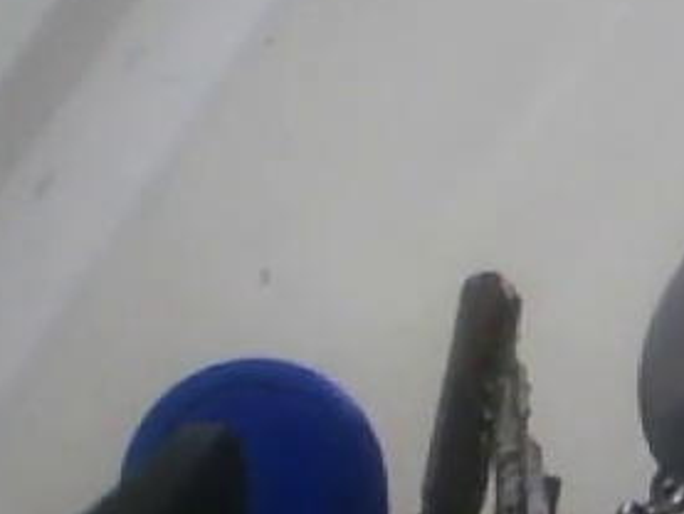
depth reading for the spot at x=532, y=102: 0.236 meters
distance from camera to the spot at x=18, y=406: 0.245 meters
Euclidean distance the spot at x=532, y=102 to the spot at x=433, y=171: 0.024 meters
estimated depth of the spot at x=569, y=379: 0.225 meters
est. distance the spot at x=532, y=396 to the spot at x=18, y=406: 0.099 meters
lens-to-spot at x=77, y=416 distance: 0.242 meters
distance from camera to the spot at x=433, y=171: 0.238 meters
